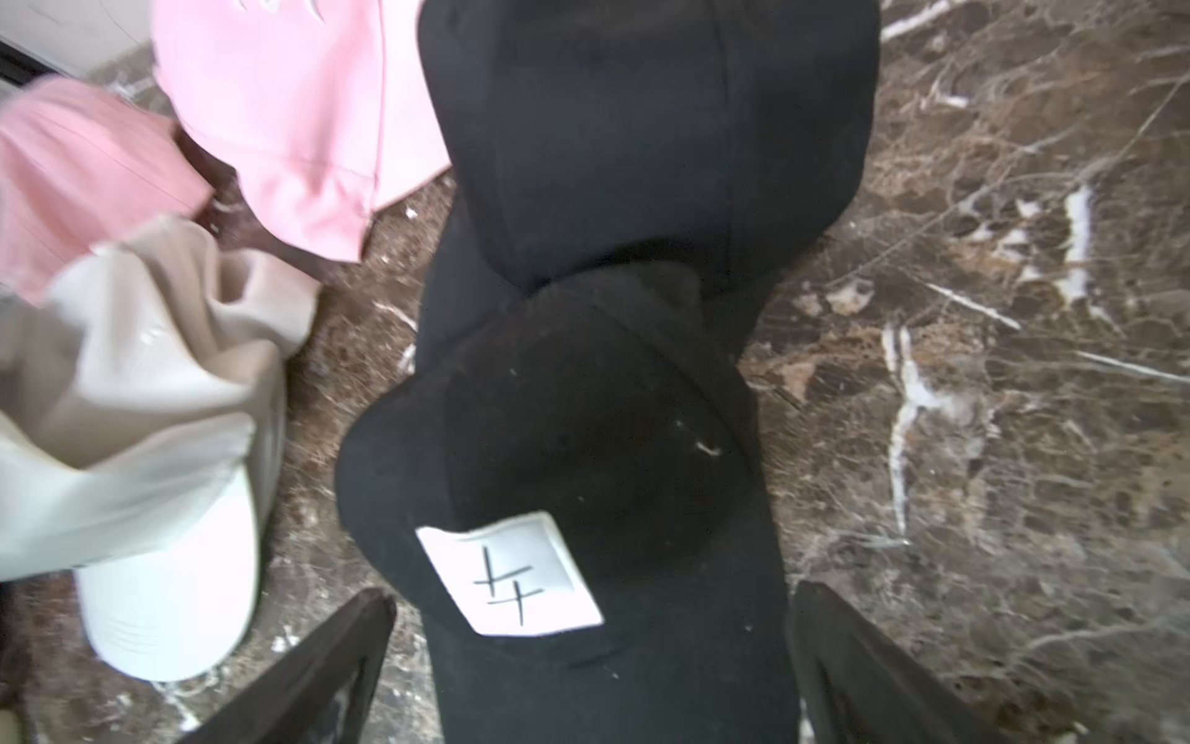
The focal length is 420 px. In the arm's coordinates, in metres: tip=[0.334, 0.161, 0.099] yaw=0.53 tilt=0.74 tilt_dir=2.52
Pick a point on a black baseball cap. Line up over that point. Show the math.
Black baseball cap: pixel (663, 130)
Going straight down, the gripper lands at: (668, 541)
Error right in the picture ≈ 0.017 m
Error up in the picture ≈ 0.121 m
Picture right, in the arm's axes = (cos(yaw), sin(yaw)) = (cos(0.53), sin(0.53)) = (0.863, 0.506)
Picture up, in the arm's axes = (-sin(yaw), cos(yaw)) = (-0.506, 0.863)
Move = error right · picture right + error up · picture up = 0.017 · (0.863, 0.506) + 0.121 · (-0.506, 0.863) = (-0.047, 0.113) m
New position = tip + move = (0.334, 0.161) + (-0.047, 0.113) = (0.287, 0.274) m
Length of the move = √((-0.047)² + 0.113²) = 0.122 m
Lined up before the move (within 0.02 m)? 0.122 ≥ 0.02, so no
